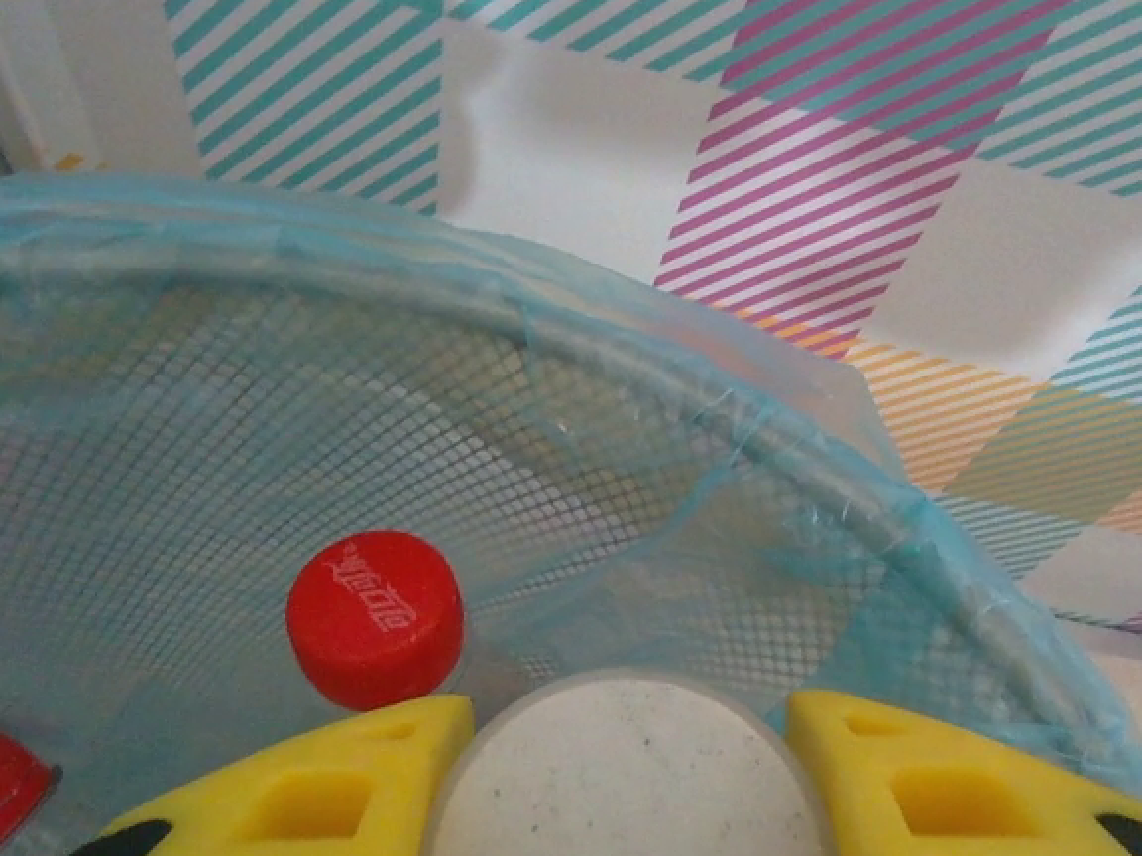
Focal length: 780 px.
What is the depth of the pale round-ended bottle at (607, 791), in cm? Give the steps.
Physical size ≈ 3.2 cm
Edges: (443, 791), (813, 791)
Size in the image = 813 − 443 = 370 px
Depth = focal length × physical size ÷ size in the image = 780 × 3.2 ÷ 370 = 6.7 cm
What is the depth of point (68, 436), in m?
0.13
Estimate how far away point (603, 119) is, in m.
0.26
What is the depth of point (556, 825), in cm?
6.2
